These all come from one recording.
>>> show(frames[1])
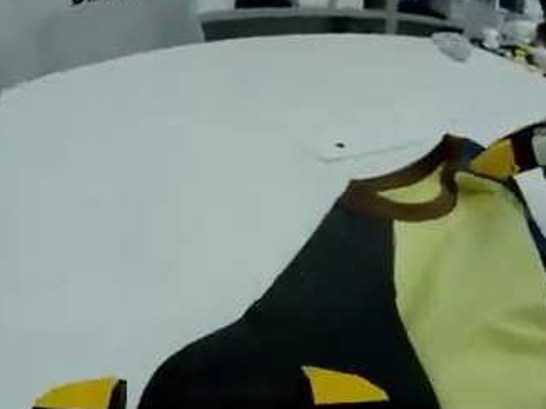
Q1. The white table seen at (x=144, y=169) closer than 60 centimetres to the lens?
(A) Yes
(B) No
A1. (A) Yes

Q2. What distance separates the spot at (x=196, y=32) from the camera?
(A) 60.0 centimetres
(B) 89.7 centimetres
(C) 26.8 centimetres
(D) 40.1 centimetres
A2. (B) 89.7 centimetres

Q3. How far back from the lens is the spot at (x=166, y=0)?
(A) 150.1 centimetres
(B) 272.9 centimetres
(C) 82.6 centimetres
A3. (C) 82.6 centimetres

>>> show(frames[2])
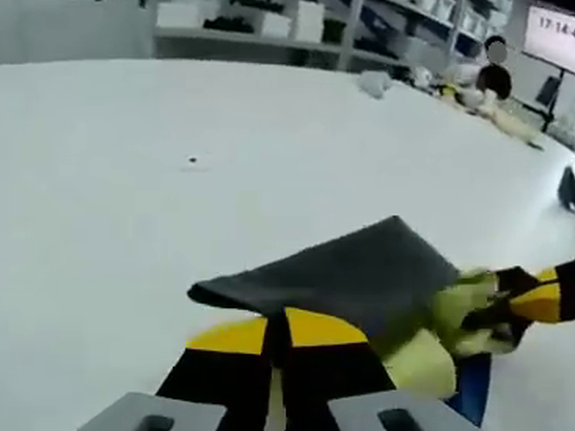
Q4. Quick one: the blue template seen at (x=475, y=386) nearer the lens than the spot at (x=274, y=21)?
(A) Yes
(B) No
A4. (A) Yes

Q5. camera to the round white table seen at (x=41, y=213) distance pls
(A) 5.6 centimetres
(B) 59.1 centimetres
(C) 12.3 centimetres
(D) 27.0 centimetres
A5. (D) 27.0 centimetres

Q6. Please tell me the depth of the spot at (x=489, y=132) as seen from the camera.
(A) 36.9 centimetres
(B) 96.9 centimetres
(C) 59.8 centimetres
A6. (B) 96.9 centimetres

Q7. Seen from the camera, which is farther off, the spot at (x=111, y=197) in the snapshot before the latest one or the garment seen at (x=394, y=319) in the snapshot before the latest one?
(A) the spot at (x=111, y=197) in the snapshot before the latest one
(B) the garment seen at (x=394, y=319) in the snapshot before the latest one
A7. (A) the spot at (x=111, y=197) in the snapshot before the latest one

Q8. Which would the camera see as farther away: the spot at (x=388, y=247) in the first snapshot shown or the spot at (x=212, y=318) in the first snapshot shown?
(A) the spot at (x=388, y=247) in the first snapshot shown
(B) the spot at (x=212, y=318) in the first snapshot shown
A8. (A) the spot at (x=388, y=247) in the first snapshot shown

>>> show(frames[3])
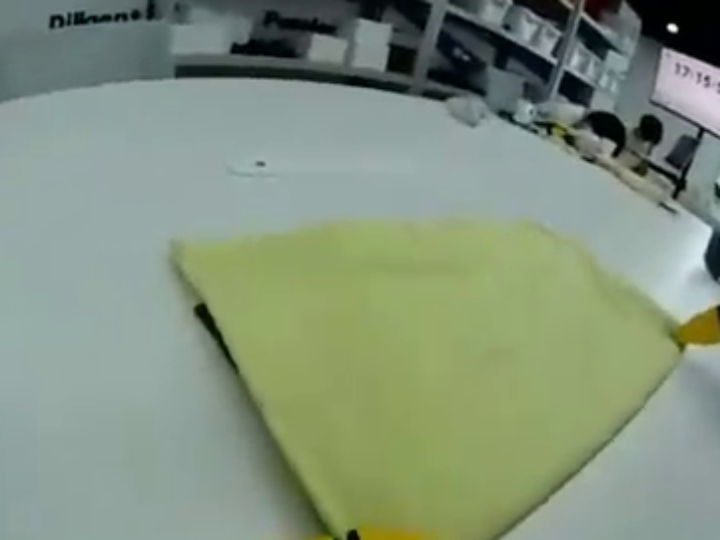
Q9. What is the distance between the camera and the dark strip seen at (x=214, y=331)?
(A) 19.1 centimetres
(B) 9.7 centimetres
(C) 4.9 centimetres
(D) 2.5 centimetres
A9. (A) 19.1 centimetres

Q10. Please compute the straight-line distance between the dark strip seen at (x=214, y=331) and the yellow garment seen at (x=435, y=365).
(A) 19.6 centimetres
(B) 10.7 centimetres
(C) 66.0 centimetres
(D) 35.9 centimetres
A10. (B) 10.7 centimetres

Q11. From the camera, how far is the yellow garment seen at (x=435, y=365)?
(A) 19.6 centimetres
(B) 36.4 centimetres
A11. (A) 19.6 centimetres

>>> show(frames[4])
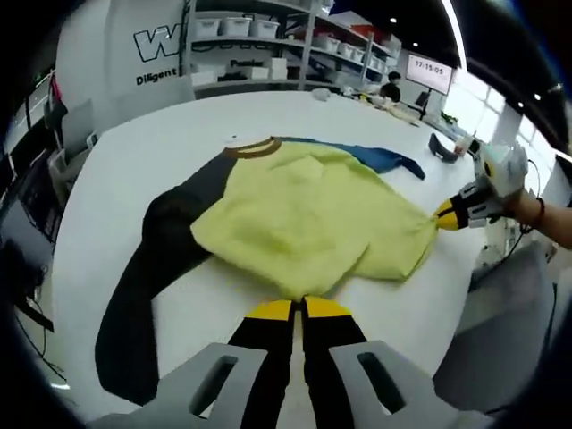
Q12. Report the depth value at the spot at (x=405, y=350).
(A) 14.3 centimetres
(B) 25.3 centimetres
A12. (A) 14.3 centimetres

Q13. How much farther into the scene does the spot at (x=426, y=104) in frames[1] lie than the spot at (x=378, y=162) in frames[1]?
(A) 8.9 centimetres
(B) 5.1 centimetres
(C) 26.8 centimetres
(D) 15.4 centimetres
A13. (D) 15.4 centimetres

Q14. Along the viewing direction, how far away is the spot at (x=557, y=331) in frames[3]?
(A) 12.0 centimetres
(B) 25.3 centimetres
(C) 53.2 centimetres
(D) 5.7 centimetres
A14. (B) 25.3 centimetres

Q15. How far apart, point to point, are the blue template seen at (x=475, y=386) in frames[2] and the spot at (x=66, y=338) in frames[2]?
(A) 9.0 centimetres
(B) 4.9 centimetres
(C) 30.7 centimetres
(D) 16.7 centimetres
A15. (C) 30.7 centimetres

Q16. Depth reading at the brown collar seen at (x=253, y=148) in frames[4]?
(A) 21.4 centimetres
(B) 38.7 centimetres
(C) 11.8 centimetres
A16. (B) 38.7 centimetres

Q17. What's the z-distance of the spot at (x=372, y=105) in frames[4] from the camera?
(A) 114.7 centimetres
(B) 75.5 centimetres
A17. (A) 114.7 centimetres

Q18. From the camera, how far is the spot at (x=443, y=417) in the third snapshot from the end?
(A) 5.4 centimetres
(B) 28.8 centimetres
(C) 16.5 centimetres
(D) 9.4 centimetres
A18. (A) 5.4 centimetres

